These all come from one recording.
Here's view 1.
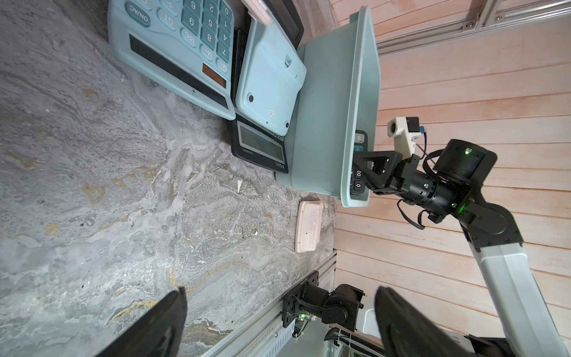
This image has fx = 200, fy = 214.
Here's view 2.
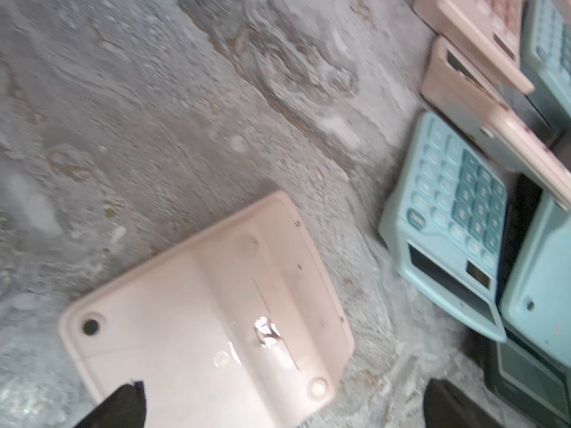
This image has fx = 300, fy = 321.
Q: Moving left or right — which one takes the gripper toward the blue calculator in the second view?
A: Right
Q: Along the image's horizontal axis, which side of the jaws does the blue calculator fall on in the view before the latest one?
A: Left
